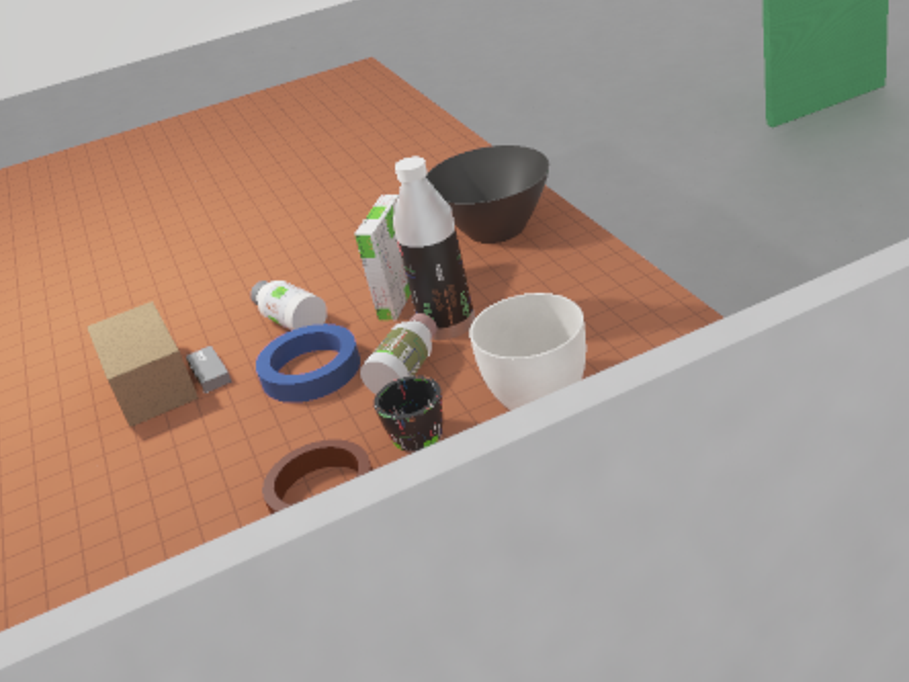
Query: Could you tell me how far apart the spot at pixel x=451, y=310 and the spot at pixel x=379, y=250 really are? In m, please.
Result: 0.104
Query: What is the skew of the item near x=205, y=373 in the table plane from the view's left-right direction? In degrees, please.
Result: 62
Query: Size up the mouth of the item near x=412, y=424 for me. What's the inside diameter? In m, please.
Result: 0.053
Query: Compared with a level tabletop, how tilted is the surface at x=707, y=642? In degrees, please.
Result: 90
